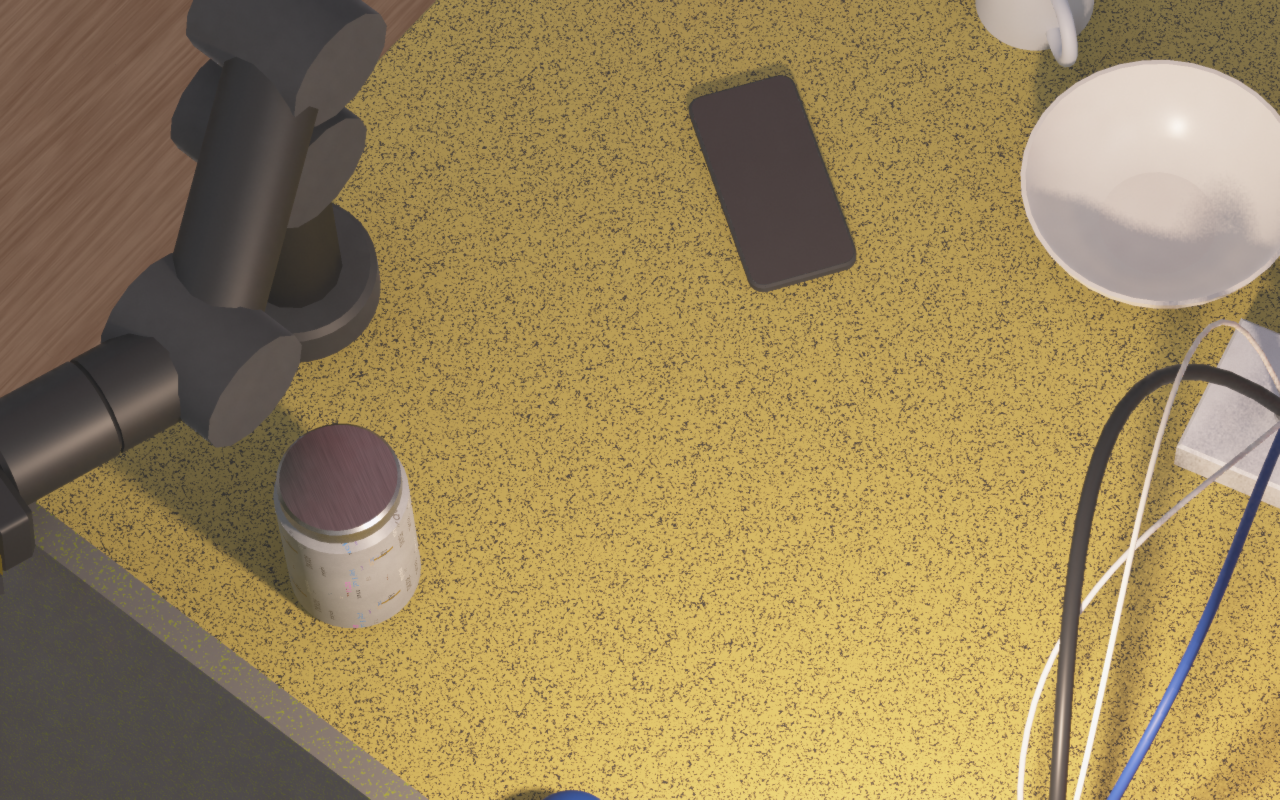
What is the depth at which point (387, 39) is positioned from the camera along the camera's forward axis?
13.913 ft

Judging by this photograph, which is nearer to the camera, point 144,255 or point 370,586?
point 370,586

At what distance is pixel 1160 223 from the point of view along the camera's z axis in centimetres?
314.6

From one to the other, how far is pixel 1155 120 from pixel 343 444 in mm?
576

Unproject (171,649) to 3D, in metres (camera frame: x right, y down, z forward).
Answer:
(-0.263, 0.140, 2.830)

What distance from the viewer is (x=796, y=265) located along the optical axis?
3.135 meters

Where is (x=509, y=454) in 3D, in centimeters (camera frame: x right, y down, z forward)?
(-8.0, 3.3, 308.9)

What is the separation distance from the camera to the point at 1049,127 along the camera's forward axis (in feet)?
10.271

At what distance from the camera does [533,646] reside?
119.24 inches

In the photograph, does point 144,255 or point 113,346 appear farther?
point 144,255

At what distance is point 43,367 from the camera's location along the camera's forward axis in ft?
13.470

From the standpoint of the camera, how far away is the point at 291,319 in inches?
121.95

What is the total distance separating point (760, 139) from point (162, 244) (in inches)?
42.73

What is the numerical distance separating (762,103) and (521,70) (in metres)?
0.157

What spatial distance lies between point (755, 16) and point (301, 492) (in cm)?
49.9

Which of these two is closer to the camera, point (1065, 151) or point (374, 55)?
point (374, 55)

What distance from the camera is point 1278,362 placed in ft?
10.079
